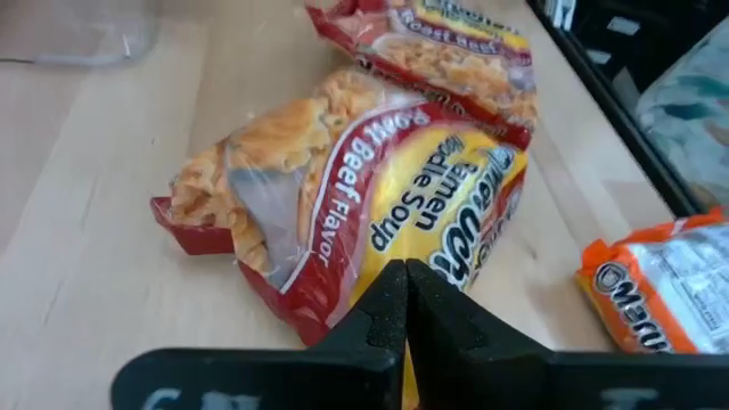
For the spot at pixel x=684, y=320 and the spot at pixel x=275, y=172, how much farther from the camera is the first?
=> 0.023 m
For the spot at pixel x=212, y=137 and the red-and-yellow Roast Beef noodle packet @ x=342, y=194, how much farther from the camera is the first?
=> 0.052 m
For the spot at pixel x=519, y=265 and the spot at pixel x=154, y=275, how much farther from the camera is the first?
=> 0.049 m
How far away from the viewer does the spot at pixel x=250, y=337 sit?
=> 0.126 m
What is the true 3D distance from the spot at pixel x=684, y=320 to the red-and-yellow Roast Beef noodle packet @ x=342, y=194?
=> 0.139 m
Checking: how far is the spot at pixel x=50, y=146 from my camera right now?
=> 0.145 m
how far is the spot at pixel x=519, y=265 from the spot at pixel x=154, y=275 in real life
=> 0.156 m
